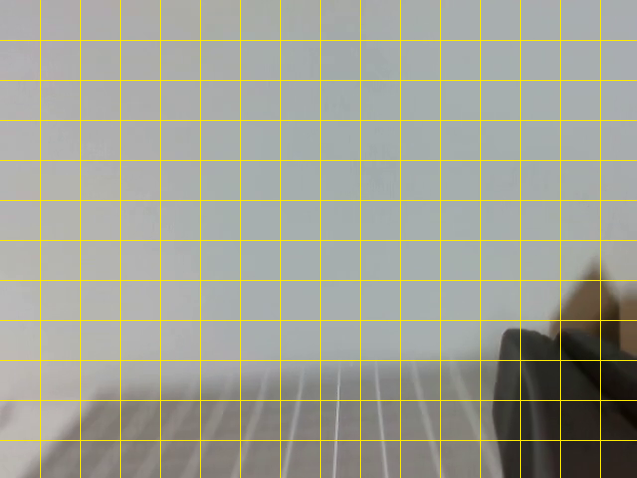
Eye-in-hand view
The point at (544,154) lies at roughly 66.1cm from the camera.
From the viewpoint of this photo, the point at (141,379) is 77.1cm away.
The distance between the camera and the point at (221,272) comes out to 72.2cm.
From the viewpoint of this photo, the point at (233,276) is 72.3cm away.
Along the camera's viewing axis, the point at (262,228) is 70.1cm out.
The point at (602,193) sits 67.5cm from the camera.
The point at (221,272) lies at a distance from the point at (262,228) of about 7.6cm.
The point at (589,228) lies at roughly 69.0cm from the camera.
